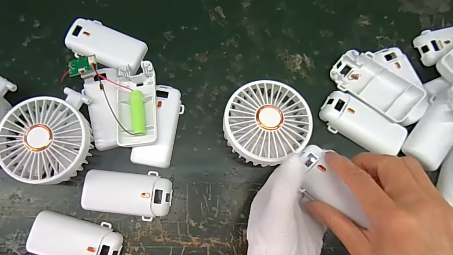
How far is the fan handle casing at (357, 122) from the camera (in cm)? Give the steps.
Endpoints: (322, 104), (402, 145)
True span: about 10.2 cm
Span in the image = sqrt((402 - 322)^2 + (145 - 104)^2) = 90 px
Focal length: about 270 px
Depth = focal length * true span / span in the image = 270 * 10.2 / 90 = 30.6 cm
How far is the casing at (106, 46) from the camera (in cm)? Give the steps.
Endpoints: (68, 30), (143, 59)
True span: about 9.6 cm
Span in the image = sqrt((143 - 68)^2 + (59 - 30)^2) = 80 px
Depth = focal length * true span / span in the image = 270 * 9.6 / 80 = 32.4 cm
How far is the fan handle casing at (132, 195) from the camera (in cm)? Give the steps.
Endpoints: (83, 185), (171, 200)
True span: about 9.6 cm
Span in the image = sqrt((171 - 83)^2 + (200 - 185)^2) = 89 px
Depth = focal length * true span / span in the image = 270 * 9.6 / 89 = 29.1 cm
